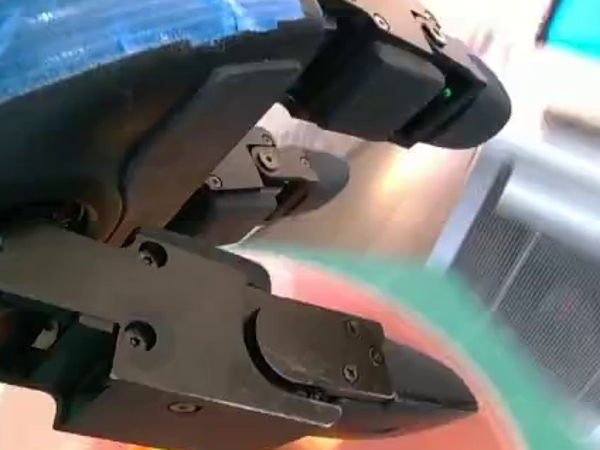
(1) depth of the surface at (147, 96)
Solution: Around 6.2 centimeters
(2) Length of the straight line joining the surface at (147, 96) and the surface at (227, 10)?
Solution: Around 1.4 centimeters
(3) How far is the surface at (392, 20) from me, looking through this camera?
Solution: Around 10.4 centimeters
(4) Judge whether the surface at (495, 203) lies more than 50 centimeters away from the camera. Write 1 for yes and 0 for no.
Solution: 1
